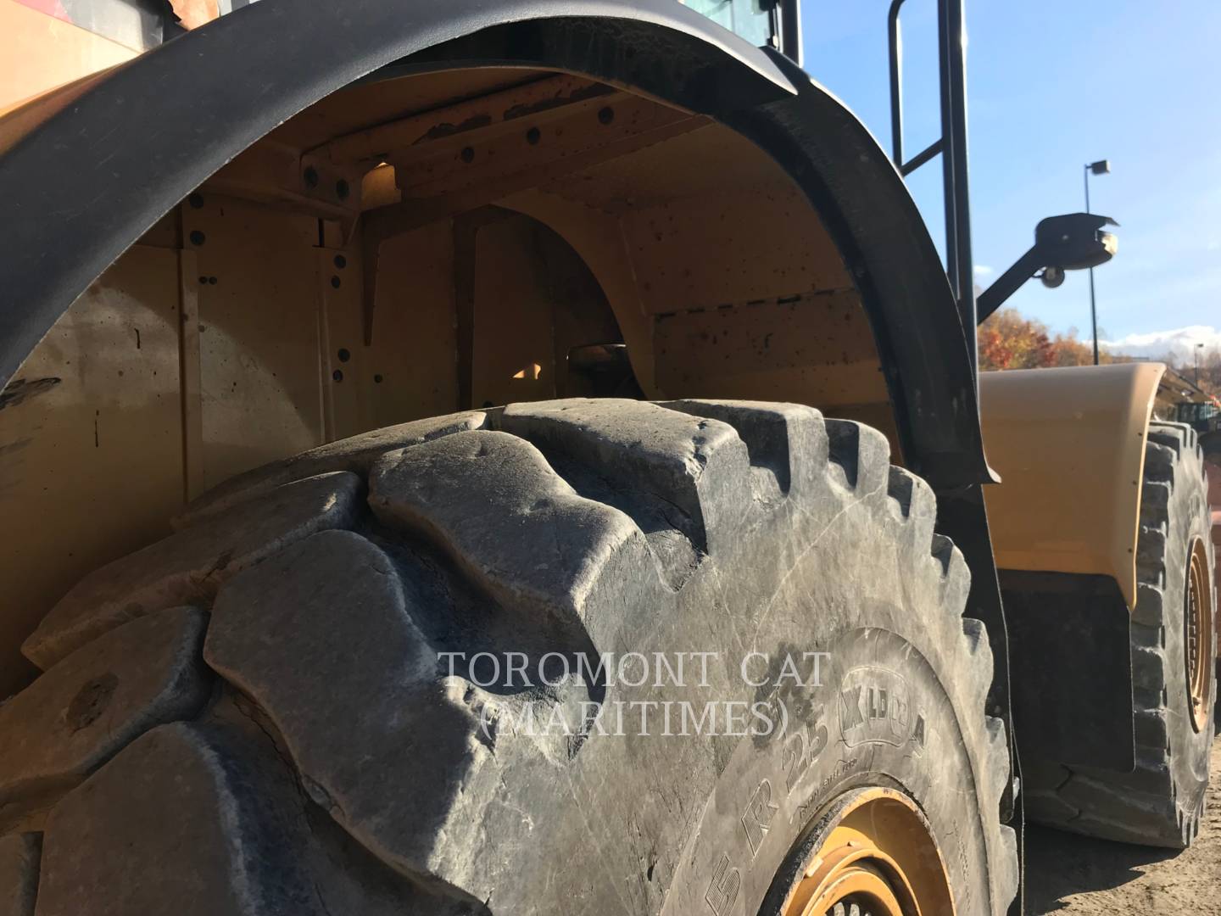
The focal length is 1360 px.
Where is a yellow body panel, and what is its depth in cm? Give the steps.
Position in the image: (1067, 466)
Edge pixels: (1065, 571), (1073, 368)
Apparent span = √((1073 - 1065)² + (571 - 368)²) = 203 px
Actual span ≈ 62.4 cm
Depth = focal length × actual span / apparent span = 1360 × 62.4 / 203 = 418.0 cm
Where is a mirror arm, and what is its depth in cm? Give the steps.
Position in the image: (1007, 283)
Edge pixels: (976, 324), (1039, 253)
Apparent span = √((1039 - 976)² + (324 - 253)²) = 95 px
Actual span ≈ 30.7 cm
Depth = focal length × actual span / apparent span = 1360 × 30.7 / 95 = 439.5 cm
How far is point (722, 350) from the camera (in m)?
3.96
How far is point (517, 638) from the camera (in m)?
2.33
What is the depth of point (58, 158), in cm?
203.6
